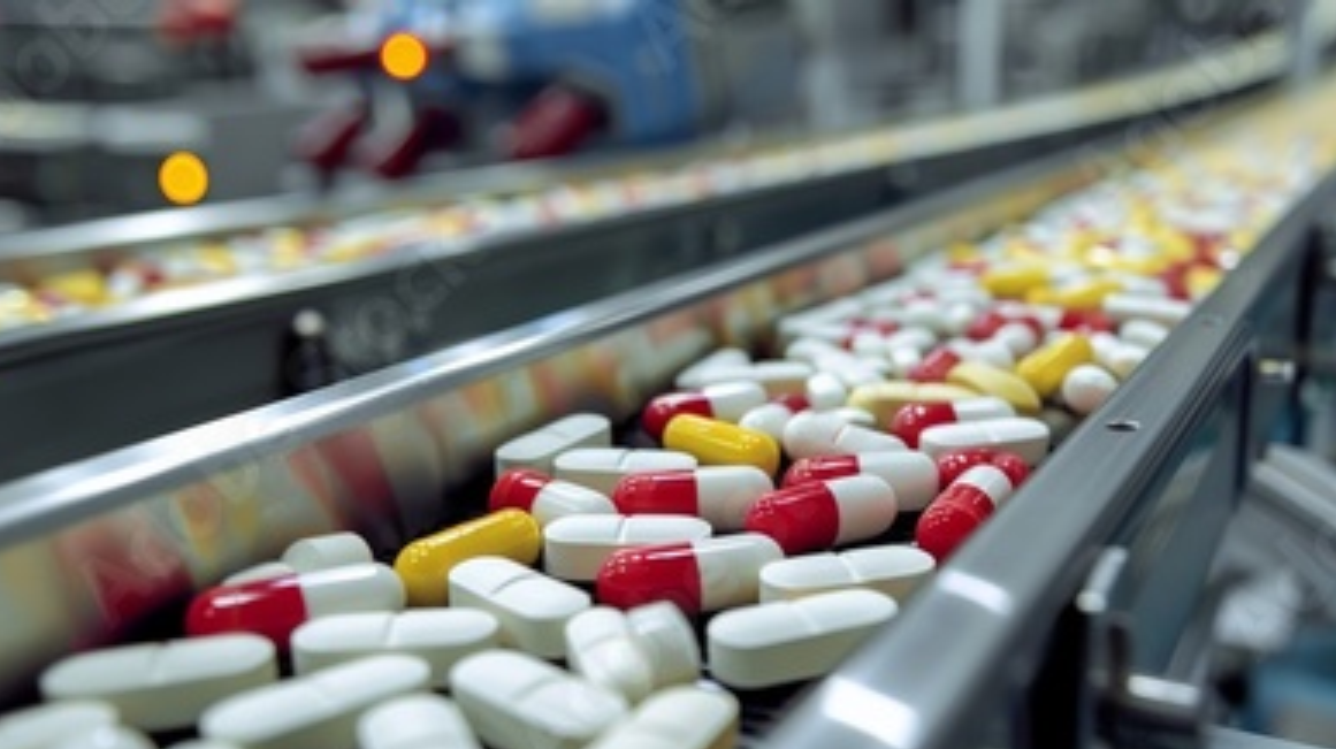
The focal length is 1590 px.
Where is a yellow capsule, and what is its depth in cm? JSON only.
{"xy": [464, 547], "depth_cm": 14.5}
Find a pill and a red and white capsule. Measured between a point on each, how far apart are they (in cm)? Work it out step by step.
Pill: pixel (163, 678), depth ≈ 12.0 cm
Red and white capsule: pixel (295, 602), depth ≈ 13.3 cm
Difference in the image plane ≈ 0.8 cm
Depth difference = 13.3 - 12.0 = 1.3 cm
Straight-line distance = sqrt(difference in the image plane^2 + depth difference^2) = sqrt(0.8^2 + 1.3^2) = 1.5 cm
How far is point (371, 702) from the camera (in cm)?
11.9
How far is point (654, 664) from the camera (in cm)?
12.6
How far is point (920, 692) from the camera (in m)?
0.104
